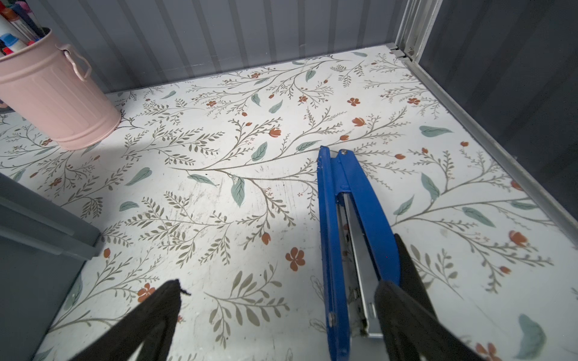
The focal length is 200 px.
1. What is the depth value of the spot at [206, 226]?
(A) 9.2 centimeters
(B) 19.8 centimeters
B
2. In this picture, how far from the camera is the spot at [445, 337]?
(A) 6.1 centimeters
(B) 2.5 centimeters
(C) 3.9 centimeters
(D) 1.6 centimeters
A
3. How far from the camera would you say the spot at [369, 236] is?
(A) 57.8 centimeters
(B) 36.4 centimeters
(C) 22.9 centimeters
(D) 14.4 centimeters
D
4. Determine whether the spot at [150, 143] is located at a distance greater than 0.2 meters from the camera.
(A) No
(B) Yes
B
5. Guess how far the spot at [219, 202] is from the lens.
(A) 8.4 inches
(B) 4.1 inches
A
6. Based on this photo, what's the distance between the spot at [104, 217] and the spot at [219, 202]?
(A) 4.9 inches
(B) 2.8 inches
A
